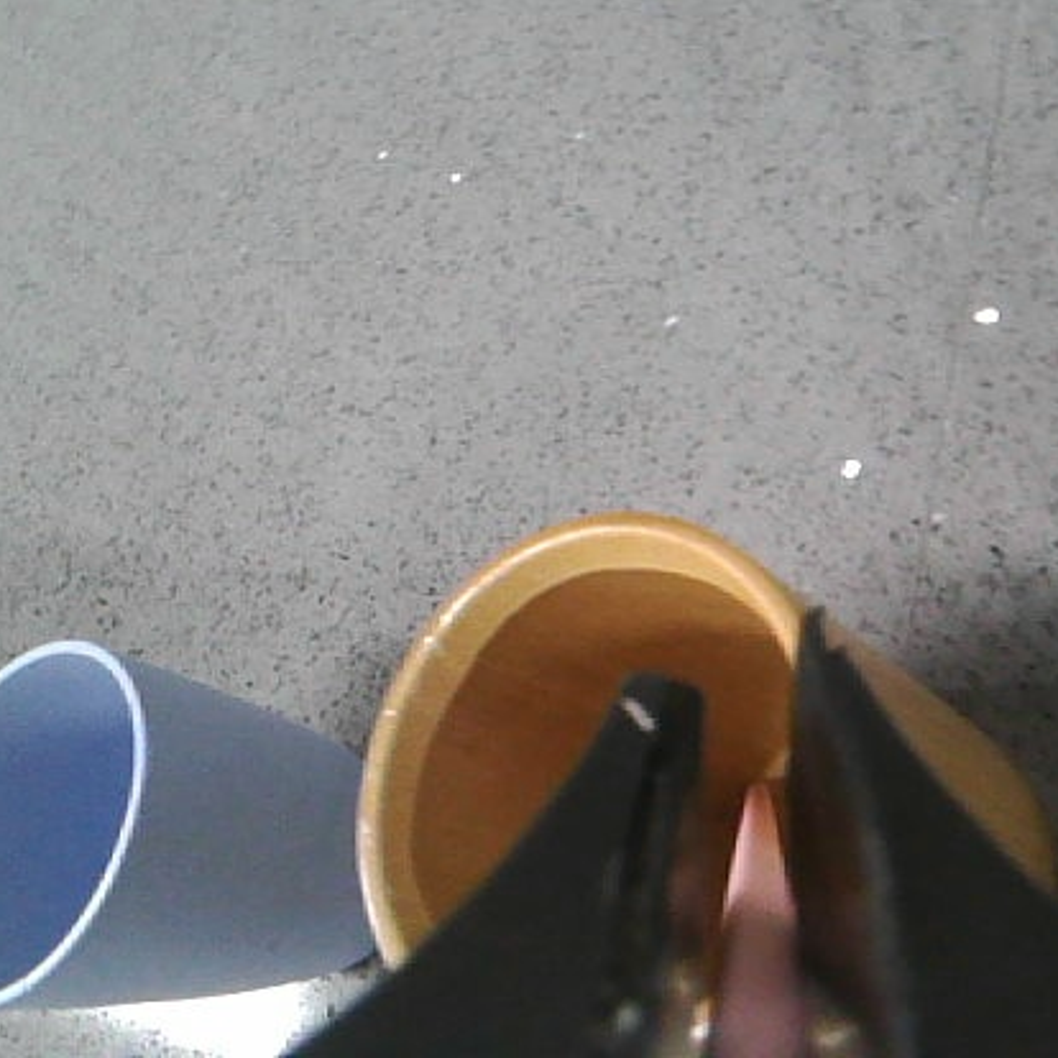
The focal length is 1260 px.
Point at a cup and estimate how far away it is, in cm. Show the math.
Position in the image: (129, 834)
Edge pixels: (130, 661), (139, 1001)
Size in the image = √((139 − 130)² + (1001 − 661)²) = 340 px
True size ≈ 7.3 cm
Distance = focal length × true size ÷ size in the image = 1260 × 7.3 ÷ 340 = 27.1 cm
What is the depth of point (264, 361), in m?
0.48
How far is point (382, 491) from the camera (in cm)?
41.9
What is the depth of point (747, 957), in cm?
9.5
